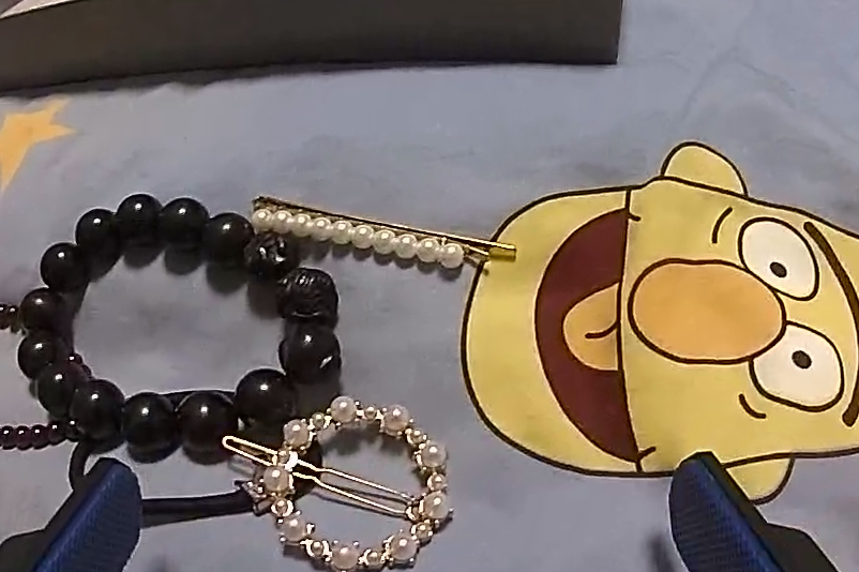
(1) Horizontal direction for moving the round pearl hair clip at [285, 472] to the grey box at [439, 9]? (left/right)
Solution: right
(2) Down or up: in the picture, where is the round pearl hair clip compared with the grey box at [439, 9]?
Solution: down
(3) Do you think the round pearl hair clip is too wide for the gripper fingers if they open to 2 cm?
Solution: Yes
